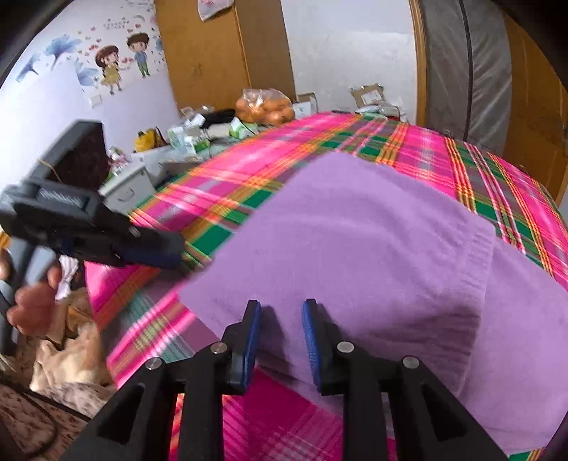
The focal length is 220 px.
- more distant of the spot at (243, 238) / the spot at (453, 319): The spot at (243, 238).
- more remote of the spot at (284, 362) and the spot at (235, 96): The spot at (235, 96).
- the spot at (371, 212) depth from viewpoint: 6.3 inches.
- the spot at (134, 313) z distance from camera: 6.0 inches.
- distance from camera to the spot at (260, 397): 4.0 inches.
